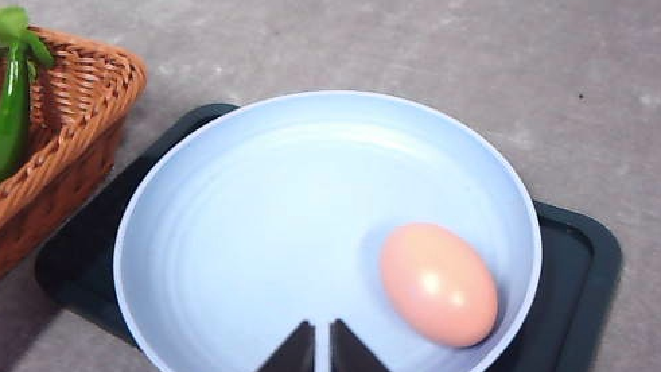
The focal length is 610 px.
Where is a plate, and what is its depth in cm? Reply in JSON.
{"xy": [252, 231], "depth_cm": 31.6}
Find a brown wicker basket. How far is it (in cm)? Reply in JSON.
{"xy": [19, 208], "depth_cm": 28.0}
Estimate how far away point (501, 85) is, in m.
0.398
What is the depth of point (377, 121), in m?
0.346
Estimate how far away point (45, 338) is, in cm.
29.1
